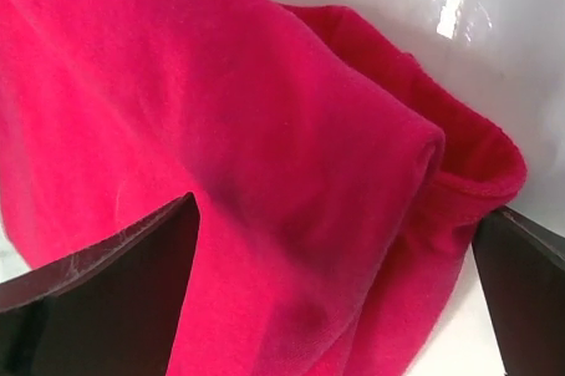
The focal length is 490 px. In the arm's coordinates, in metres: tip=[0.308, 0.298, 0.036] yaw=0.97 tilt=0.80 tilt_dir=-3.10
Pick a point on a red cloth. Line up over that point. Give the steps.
Red cloth: pixel (147, 81)
Going straight down, the gripper lands at: (333, 209)
Error right in the picture ≈ -0.051 m
Error up in the picture ≈ 0.038 m
Picture right, in the arm's axes = (cos(yaw), sin(yaw)) = (cos(0.97), sin(0.97)) = (0.565, 0.825)
Picture up, in the arm's axes = (-sin(yaw), cos(yaw)) = (-0.825, 0.565)
Move = error right × picture right + error up × picture up = -0.051 × (0.565, 0.825) + 0.038 × (-0.825, 0.565) = (-0.060, -0.021) m
Goal = tip + move = (0.308, 0.298) + (-0.060, -0.021) = (0.248, 0.277) m
Distance to move = √((-0.060)² + (-0.021)²) = 0.064 m
Lined up to begin with (within 0.02 m)? 0.064 ≥ 0.02, so no
